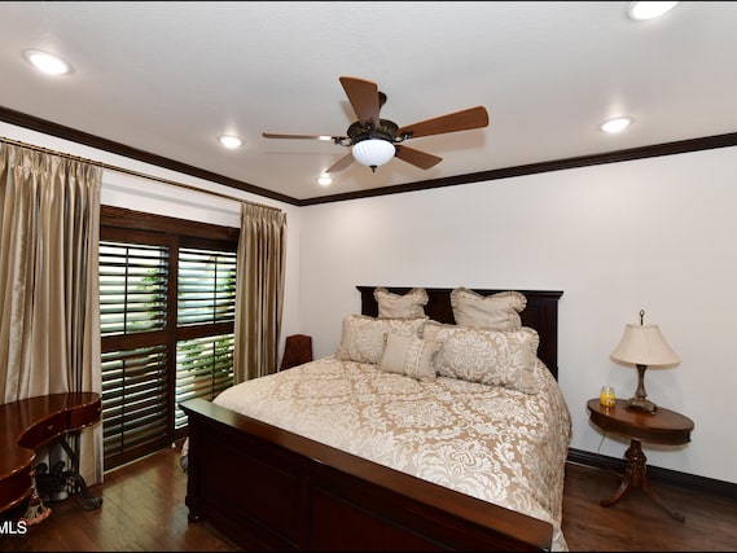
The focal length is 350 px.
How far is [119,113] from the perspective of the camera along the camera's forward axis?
6.77ft

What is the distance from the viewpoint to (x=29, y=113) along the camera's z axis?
2.03 m

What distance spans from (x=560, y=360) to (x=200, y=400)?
106 inches

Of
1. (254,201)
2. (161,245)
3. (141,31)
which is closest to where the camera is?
(141,31)

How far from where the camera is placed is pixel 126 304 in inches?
102

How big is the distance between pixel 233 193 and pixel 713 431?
3.67 m

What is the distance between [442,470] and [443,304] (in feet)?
6.79

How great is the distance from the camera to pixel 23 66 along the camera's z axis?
1588 mm

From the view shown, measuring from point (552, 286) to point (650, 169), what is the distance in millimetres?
1121

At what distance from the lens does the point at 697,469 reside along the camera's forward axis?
129cm

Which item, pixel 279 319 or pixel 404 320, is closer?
pixel 404 320

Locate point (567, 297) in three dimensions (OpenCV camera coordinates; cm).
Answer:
(158, 17, 290)

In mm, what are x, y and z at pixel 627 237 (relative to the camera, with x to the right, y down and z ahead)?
(1696, -255, 2417)

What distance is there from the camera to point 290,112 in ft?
6.75

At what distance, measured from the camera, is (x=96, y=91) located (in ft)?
5.96

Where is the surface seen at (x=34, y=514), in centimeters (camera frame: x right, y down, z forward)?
(-90, 64, 90)

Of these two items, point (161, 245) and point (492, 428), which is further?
point (161, 245)

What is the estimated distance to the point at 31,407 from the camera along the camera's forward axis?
1.83 m

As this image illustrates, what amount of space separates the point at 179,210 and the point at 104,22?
184 centimetres

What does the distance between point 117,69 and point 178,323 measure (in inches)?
79.7

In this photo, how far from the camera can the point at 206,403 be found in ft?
6.71

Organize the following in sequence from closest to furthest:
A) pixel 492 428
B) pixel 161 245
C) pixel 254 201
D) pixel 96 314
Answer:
pixel 492 428, pixel 96 314, pixel 161 245, pixel 254 201

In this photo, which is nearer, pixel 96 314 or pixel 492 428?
pixel 492 428
